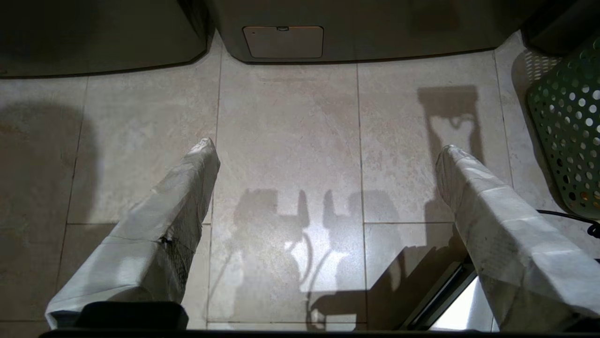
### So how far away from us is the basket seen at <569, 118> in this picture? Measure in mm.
The depth is 573 mm.

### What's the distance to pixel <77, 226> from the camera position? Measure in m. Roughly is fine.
It's about 0.66 m away.

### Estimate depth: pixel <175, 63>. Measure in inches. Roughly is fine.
Approximately 28 in.

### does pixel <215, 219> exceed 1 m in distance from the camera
no

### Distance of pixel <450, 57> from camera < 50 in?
yes

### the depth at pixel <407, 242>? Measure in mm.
Around 641 mm.

